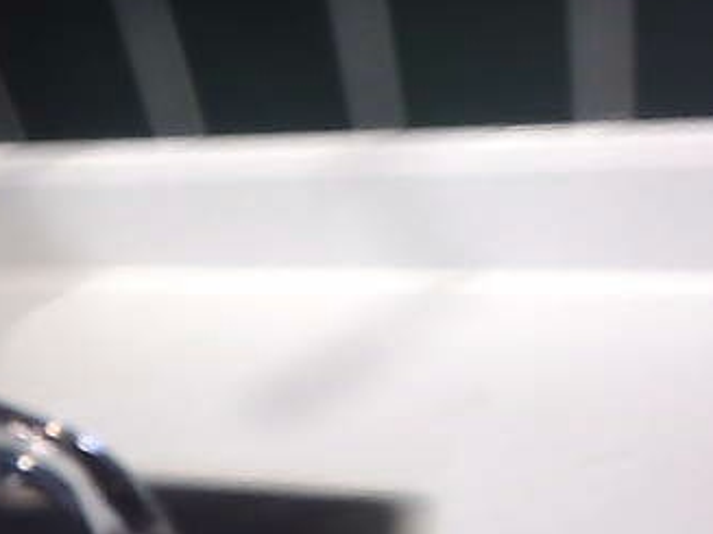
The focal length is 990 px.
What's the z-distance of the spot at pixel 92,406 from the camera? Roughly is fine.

Roughly 34 centimetres

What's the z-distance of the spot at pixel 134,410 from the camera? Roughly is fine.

Roughly 34 centimetres

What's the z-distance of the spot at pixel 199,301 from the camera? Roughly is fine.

Roughly 38 centimetres

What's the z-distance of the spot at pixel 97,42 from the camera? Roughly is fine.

Roughly 36 centimetres

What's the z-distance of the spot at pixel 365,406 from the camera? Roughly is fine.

Roughly 33 centimetres

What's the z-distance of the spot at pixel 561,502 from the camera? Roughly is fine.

Roughly 29 centimetres

